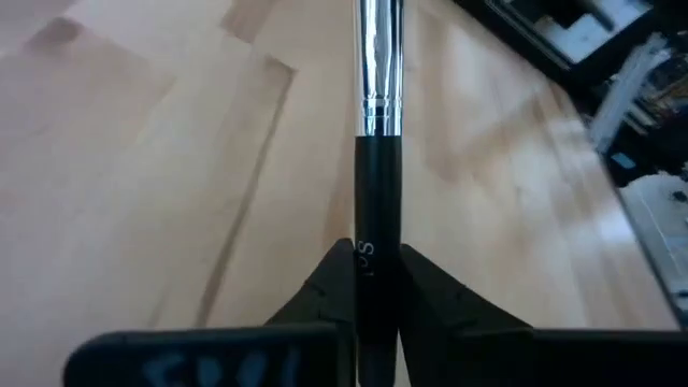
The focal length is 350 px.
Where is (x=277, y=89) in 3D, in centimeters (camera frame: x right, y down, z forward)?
(-3.3, -5.2, 16.8)

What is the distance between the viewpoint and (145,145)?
4.70 inches

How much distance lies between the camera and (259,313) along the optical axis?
0.113 meters

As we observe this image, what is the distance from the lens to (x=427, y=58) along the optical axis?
0.278 metres

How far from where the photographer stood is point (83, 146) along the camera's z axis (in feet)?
0.356

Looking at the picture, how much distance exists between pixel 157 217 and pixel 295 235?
0.048 m

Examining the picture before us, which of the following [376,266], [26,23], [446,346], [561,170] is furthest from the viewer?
[561,170]

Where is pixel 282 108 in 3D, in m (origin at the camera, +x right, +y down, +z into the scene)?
(-0.031, -0.042, 0.164)

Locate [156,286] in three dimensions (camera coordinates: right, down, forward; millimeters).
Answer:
(-56, 26, 101)

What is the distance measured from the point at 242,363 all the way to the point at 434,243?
0.492 feet

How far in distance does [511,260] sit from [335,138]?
0.413 feet

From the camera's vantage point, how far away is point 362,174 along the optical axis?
0.281 ft

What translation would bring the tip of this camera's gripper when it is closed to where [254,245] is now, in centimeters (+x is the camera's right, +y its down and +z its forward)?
(-4.3, -0.2, 1.4)

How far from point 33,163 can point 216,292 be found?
0.210 ft

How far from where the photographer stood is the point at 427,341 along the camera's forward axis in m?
0.070

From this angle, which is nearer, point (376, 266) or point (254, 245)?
point (376, 266)

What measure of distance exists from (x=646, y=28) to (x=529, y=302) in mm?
415

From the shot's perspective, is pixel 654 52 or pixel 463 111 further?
pixel 654 52

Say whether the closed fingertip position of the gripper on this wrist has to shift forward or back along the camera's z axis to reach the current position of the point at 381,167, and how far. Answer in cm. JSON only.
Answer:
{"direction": "back", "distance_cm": 2.6}

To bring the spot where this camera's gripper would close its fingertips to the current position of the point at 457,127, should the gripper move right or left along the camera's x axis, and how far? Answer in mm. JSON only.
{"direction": "right", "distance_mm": 69}

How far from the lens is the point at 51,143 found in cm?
10.4

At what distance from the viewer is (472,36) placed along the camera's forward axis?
0.370 m

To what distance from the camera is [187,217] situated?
0.378ft

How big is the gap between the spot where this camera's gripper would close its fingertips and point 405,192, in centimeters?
7.8

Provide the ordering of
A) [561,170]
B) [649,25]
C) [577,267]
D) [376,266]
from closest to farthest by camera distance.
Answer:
[376,266] < [577,267] < [561,170] < [649,25]

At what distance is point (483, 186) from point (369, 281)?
0.166 meters

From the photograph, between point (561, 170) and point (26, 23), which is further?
point (561, 170)
